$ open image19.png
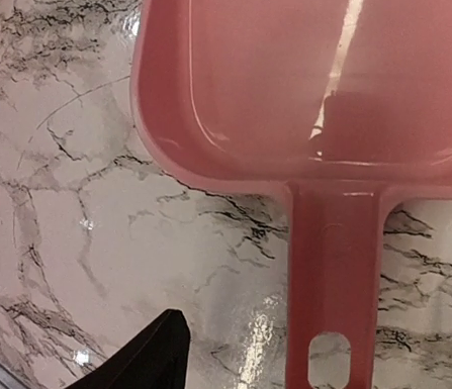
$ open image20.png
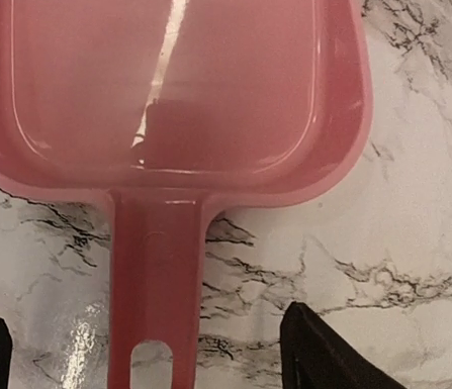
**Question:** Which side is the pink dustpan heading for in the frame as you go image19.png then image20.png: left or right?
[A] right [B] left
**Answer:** B

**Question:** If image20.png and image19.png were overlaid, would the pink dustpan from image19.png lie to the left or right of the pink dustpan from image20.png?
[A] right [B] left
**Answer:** A

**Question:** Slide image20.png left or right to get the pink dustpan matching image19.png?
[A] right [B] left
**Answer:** A

